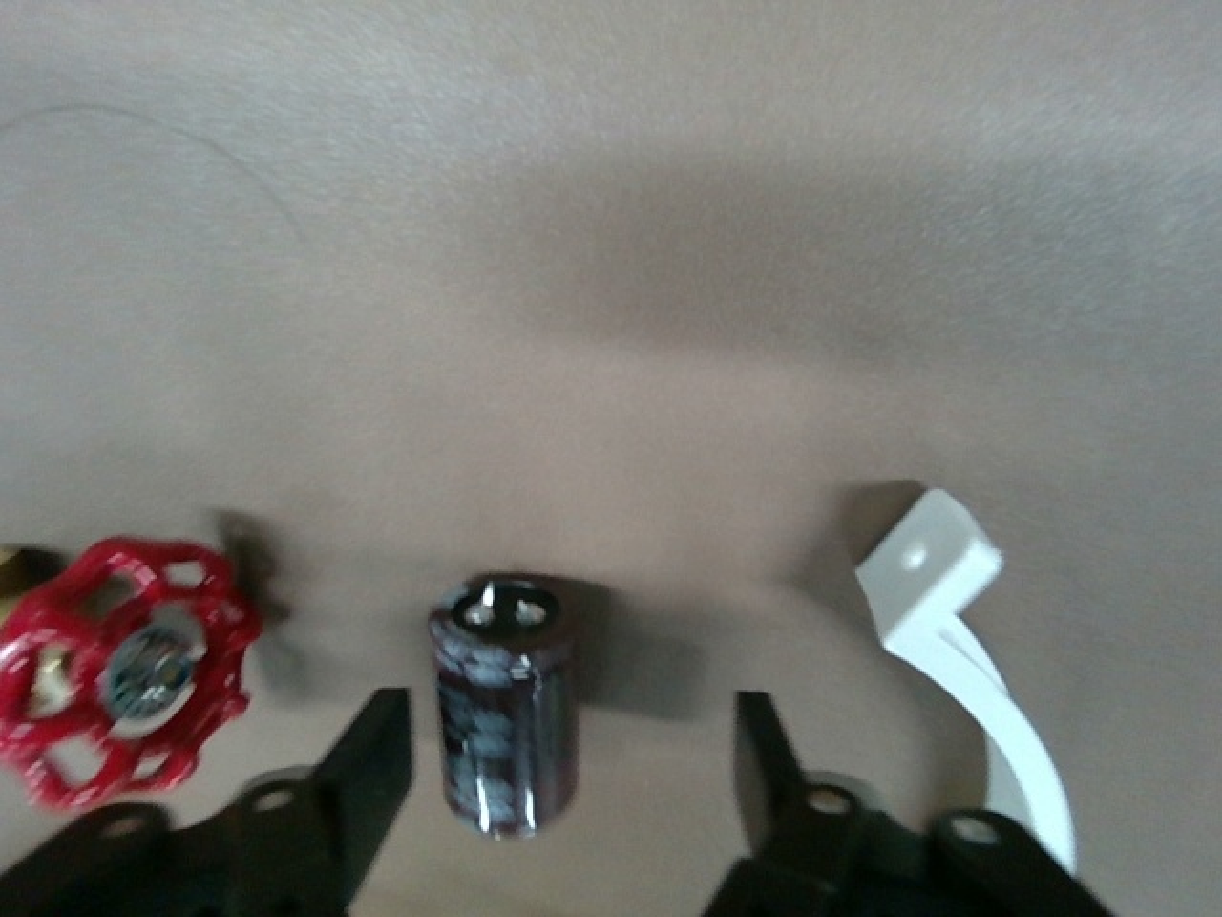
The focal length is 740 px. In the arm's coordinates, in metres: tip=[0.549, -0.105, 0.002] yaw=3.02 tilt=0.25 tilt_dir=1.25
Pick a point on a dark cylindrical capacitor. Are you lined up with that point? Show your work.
Dark cylindrical capacitor: at (501, 705)
Spot straight below the gripper: (570, 746)
Offset right in the image ≈ -0.009 m
Offset up in the image ≈ 0.029 m
Image right, in the arm's axes = (cos(yaw), sin(yaw)) = (cos(3.02), sin(3.02)) = (-0.993, 0.121)
Image up, in the arm's axes = (-sin(yaw), cos(yaw)) = (-0.121, -0.993)
Move = offset right · image right + offset up · image up = -0.009 · (-0.993, 0.121) + 0.029 · (-0.121, -0.993) = (0.005, -0.030) m
Target = tip + move = (0.549, -0.105) + (0.005, -0.030) = (0.554, -0.135) m
Length of the move = √(0.005² + (-0.030)²) = 0.030 m
Lined up (within 0.02 m)? 0.030 ≥ 0.02, so no
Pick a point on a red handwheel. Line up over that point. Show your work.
Red handwheel: at (125, 669)
Spot straight below the gripper: (570, 746)
Offset right in the image ≈ -0.077 m
Offset up in the image ≈ 0.036 m
Image right, in the arm's axes = (cos(yaw), sin(yaw)) = (cos(3.02), sin(3.02)) = (-0.993, 0.121)
Image up, in the arm's axes = (-sin(yaw), cos(yaw)) = (-0.121, -0.993)
Move = offset right · image right + offset up · image up = -0.077 · (-0.993, 0.121) + 0.036 · (-0.121, -0.993) = (0.072, -0.045) m
Target = tip + move = (0.549, -0.105) + (0.072, -0.045) = (0.621, -0.150) m
Length of the move = √(0.072² + (-0.045)²) = 0.085 m
Already lined up (within 0.02 m)? 0.085 ≥ 0.02, so no
